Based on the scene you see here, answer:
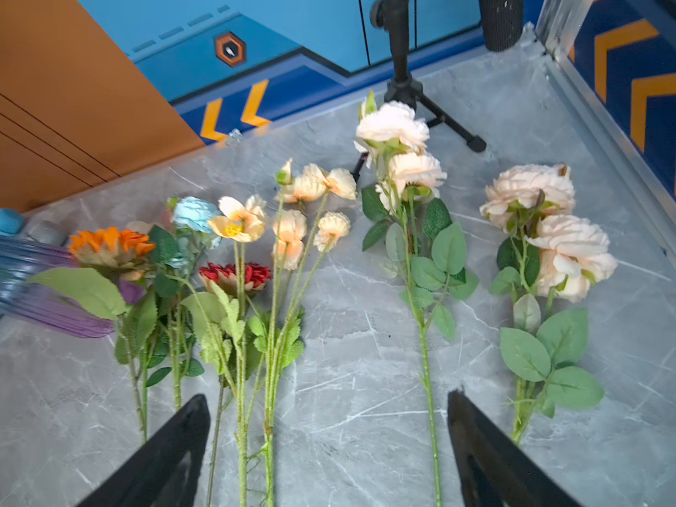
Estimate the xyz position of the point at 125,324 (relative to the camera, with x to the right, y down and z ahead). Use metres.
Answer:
(-0.245, 0.076, 0.320)

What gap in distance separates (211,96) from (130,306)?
1.083 ft

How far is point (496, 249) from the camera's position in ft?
1.046

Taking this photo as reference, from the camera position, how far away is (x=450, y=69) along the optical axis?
1.418ft

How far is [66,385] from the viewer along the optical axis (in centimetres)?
39.6

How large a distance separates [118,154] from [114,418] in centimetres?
43.0

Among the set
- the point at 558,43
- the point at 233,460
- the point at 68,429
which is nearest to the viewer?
the point at 233,460

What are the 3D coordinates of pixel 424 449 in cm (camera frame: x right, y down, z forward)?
(8.0, 16.9, 26.9)

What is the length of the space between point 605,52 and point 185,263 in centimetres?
60.3

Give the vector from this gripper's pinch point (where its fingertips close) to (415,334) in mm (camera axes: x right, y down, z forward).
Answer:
(84, 31, 212)

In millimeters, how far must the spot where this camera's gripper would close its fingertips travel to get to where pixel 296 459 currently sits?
248

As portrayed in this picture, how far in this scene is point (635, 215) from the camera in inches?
11.75

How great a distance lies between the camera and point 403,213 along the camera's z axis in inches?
12.89

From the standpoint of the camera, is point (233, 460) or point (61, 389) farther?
point (61, 389)

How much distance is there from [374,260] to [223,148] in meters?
0.343

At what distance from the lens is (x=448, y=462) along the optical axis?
0.860ft

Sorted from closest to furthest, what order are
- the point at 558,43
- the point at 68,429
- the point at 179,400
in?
1. the point at 179,400
2. the point at 68,429
3. the point at 558,43

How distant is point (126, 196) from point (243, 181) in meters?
0.247

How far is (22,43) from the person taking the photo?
351 mm

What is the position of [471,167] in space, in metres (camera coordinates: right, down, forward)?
(0.168, -0.102, 0.363)

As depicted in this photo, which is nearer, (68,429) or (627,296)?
(627,296)

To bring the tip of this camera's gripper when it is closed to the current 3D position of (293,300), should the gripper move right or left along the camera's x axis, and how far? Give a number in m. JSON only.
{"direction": "left", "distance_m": 0.051}

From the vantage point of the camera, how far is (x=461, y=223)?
1.115 ft

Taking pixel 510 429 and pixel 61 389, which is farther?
pixel 61 389

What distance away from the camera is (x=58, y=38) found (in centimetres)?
35.3

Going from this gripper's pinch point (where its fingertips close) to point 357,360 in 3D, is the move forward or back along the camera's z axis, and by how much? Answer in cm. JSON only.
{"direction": "forward", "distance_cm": 21.5}

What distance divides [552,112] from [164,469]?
1.570ft
